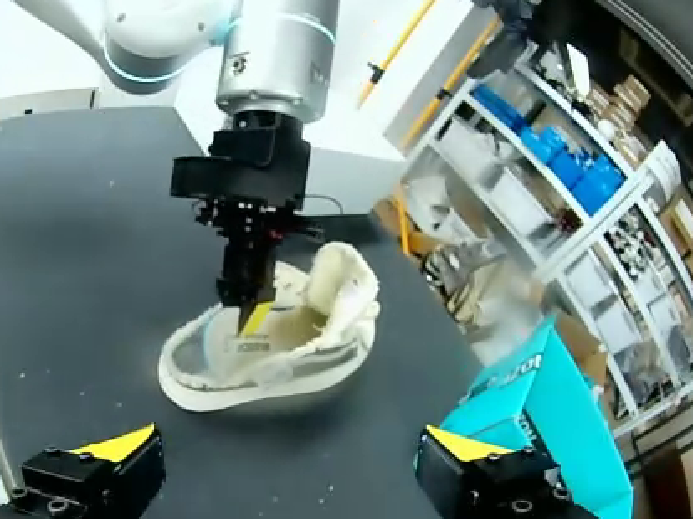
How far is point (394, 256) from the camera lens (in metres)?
0.67

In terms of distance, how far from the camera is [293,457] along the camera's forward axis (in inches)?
12.13

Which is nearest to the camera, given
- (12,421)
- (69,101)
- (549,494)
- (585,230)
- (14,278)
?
(549,494)

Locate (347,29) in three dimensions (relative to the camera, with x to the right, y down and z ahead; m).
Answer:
(0.053, -1.268, 1.649)

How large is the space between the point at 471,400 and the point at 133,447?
47.2 centimetres

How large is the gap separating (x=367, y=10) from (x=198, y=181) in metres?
1.93

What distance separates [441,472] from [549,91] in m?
2.40

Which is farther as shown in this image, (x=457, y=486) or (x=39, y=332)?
(x=39, y=332)

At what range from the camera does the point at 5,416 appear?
17.1 cm

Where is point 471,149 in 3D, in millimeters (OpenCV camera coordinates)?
(816, -723, 2129)

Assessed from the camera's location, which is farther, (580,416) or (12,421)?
(580,416)

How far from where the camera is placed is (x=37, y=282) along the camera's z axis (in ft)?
0.88

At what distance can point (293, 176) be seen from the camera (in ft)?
0.92

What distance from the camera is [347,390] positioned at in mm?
403

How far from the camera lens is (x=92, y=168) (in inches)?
16.24

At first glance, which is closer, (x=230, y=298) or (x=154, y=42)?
(x=154, y=42)

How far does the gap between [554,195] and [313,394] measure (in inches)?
89.18

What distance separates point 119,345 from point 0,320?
0.14m

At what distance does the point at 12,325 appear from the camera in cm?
22.3

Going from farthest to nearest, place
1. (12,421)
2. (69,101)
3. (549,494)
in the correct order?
1. (69,101)
2. (12,421)
3. (549,494)

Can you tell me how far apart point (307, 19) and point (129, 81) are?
16.0 cm

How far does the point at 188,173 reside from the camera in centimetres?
21.9

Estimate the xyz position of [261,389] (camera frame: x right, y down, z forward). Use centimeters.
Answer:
(-7.7, 11.9, 30.4)
